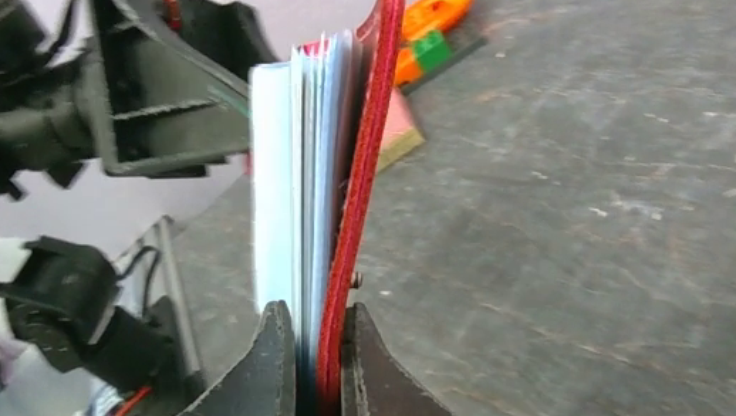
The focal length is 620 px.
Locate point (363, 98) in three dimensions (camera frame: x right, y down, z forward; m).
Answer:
(-0.001, -0.018, 0.103)

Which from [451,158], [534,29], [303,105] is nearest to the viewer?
[303,105]

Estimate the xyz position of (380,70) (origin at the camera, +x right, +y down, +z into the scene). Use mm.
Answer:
(2, -21, 95)

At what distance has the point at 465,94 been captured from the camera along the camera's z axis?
55.2cm

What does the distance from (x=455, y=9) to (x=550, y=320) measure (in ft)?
1.24

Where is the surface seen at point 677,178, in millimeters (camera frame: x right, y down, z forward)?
(170, -16, 350)

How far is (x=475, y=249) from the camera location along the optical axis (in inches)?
16.05

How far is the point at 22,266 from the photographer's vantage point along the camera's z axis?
462 millimetres

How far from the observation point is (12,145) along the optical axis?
34.0 centimetres

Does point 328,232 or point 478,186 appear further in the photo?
point 478,186

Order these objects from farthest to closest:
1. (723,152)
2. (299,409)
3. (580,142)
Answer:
(580,142) > (723,152) > (299,409)

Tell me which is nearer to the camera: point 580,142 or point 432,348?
point 432,348

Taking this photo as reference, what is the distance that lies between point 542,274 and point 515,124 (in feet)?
0.51

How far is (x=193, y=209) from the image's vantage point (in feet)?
2.69

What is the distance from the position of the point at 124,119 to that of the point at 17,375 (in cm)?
65.4

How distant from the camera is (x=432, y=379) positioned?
353 mm

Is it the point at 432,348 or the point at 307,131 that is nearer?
the point at 307,131

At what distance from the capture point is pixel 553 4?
22.18 inches

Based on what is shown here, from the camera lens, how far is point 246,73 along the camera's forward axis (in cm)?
34.0

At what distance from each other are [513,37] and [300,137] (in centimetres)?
50.5

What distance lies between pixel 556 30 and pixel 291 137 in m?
0.48

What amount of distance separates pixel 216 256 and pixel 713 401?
484mm

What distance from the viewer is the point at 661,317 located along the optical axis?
11.73 inches
